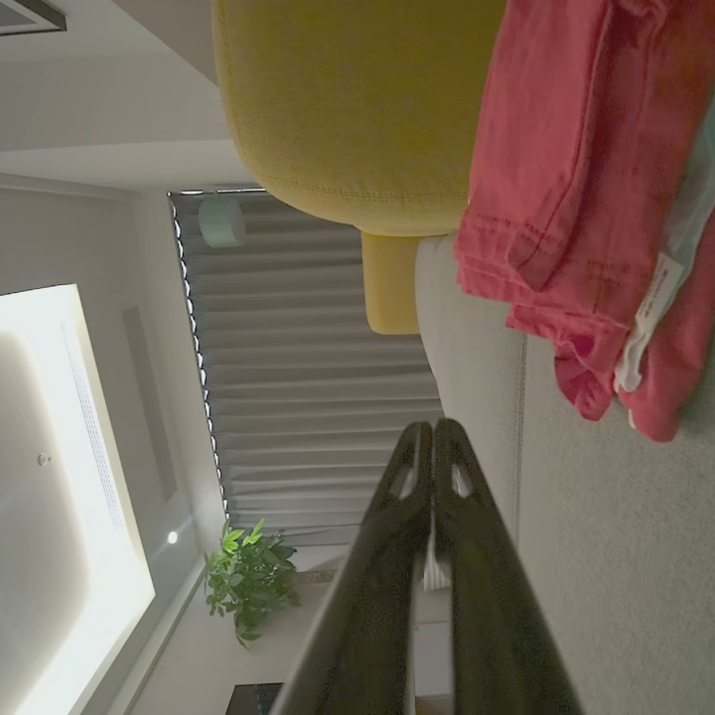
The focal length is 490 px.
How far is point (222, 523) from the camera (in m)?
4.294
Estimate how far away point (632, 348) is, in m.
0.189
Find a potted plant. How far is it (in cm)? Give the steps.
Position in the image: (249, 584)
Edges: (221, 543), (277, 610)
Size in the image = √((277 − 221)² + (610 − 543)²) = 87 px
Actual size ≈ 64.7 cm
Distance from the camera = focal length × actual size / size in the image = 490 × 64.7 / 87 = 364.4 cm
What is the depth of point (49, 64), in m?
1.585
